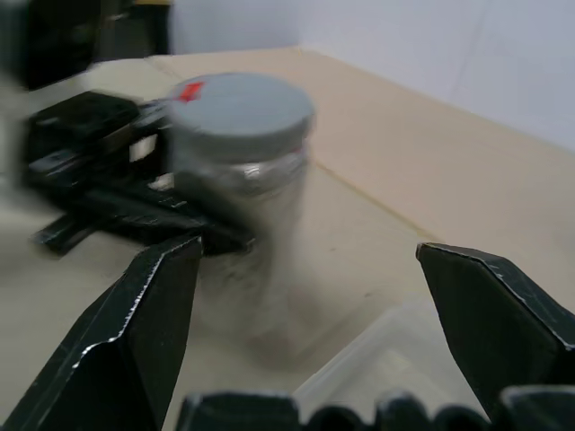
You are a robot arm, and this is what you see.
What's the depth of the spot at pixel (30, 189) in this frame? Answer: 13.3 centimetres.
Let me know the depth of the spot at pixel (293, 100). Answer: 12.6 centimetres.
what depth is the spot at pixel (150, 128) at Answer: 16.5 centimetres.
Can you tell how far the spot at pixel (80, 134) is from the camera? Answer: 13.6 centimetres.
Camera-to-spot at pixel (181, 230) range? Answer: 12.5 centimetres.
